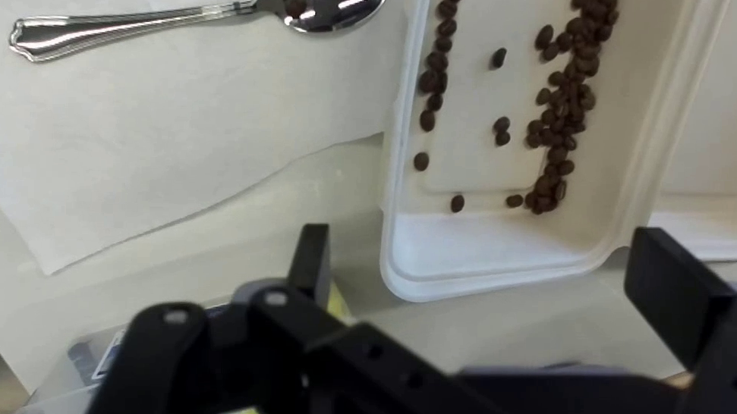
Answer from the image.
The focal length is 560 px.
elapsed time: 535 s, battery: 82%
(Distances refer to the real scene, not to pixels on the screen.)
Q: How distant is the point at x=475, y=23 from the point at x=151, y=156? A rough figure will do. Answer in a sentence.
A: The actual distance between the point at x=151, y=156 and the point at x=475, y=23 is close to 178 mm.
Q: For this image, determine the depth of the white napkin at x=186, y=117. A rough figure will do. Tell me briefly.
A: The depth of the white napkin at x=186, y=117 is 280 mm.
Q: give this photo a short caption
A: gripper over a workspace with coffee beans
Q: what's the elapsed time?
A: the elapsed time is 535 s.
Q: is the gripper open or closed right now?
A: it's open, with its two fingers spread wide apart.
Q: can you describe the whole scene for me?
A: a black gripper reaches in from the bottom of the view over a pale surface. a white tray with dark brown coffee beans scattered in it sits toward the right, with another white item beside it. at the upper left, a shiny metal spoon rests on a white napkin or paper sheet.
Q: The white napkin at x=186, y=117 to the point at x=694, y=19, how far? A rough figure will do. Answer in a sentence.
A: The distance separating the white napkin at x=186, y=117 and the point at x=694, y=19 is roughly 257 mm.
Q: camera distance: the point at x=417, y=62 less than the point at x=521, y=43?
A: yes
